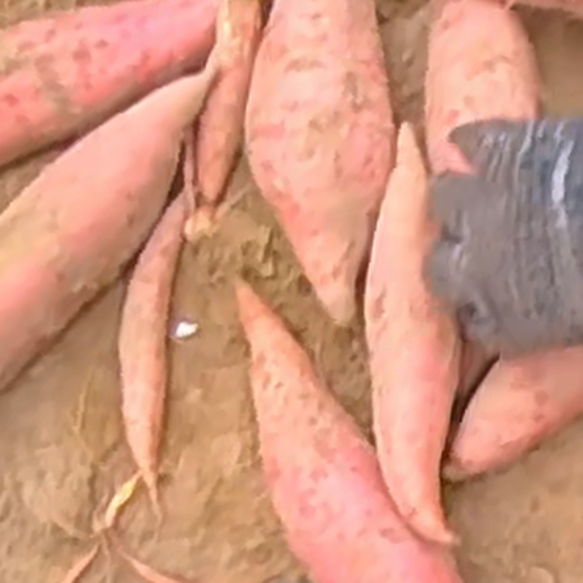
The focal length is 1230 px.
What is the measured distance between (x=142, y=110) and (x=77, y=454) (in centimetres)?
17.5

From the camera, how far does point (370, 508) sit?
0.544 metres

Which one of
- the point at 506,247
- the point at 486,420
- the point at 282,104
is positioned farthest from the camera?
the point at 282,104

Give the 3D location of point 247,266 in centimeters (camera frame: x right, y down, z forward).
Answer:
(-2.2, -1.2, 63.7)

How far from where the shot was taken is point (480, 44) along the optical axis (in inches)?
24.31

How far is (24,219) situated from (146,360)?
0.294 ft

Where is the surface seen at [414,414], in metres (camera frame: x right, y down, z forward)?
(0.055, 0.055, 0.543)

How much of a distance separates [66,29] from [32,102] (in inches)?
1.62

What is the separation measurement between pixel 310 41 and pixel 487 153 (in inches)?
5.38

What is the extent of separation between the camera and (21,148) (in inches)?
26.01

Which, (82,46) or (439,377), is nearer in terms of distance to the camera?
(439,377)

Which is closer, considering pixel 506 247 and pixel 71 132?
pixel 506 247

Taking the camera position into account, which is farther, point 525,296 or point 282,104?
point 282,104

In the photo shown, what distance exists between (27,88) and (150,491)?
21.1 cm

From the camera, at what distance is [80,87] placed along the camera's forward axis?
64.3cm

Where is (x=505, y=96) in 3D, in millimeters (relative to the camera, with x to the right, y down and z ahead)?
(105, -95, 609)

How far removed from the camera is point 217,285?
0.635m

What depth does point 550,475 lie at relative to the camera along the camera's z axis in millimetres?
585

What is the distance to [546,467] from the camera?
58.6 centimetres

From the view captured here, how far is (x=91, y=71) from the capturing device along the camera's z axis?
643 mm

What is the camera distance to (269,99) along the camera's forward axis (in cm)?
62.5

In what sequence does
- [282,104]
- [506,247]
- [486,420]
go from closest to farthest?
[506,247]
[486,420]
[282,104]

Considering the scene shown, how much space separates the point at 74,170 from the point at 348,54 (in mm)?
146
